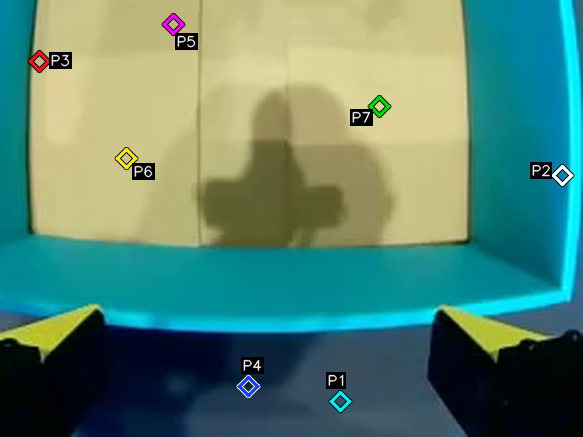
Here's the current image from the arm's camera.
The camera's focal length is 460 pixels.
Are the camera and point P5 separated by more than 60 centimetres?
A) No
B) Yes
A) No
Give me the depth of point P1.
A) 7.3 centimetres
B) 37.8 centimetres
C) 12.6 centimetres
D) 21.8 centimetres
B) 37.8 centimetres
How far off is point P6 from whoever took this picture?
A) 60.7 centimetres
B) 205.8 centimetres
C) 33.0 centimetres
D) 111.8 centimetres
C) 33.0 centimetres
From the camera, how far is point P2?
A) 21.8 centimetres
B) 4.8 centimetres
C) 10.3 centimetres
A) 21.8 centimetres
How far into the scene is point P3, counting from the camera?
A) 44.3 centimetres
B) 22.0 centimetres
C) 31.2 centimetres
C) 31.2 centimetres
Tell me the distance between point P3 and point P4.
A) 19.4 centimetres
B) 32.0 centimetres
B) 32.0 centimetres
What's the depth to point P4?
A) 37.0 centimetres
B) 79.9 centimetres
A) 37.0 centimetres
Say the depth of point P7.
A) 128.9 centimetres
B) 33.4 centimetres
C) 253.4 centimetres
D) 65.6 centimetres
B) 33.4 centimetres
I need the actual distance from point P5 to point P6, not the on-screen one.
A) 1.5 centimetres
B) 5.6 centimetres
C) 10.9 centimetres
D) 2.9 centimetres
C) 10.9 centimetres
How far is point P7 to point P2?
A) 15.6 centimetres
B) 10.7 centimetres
A) 15.6 centimetres
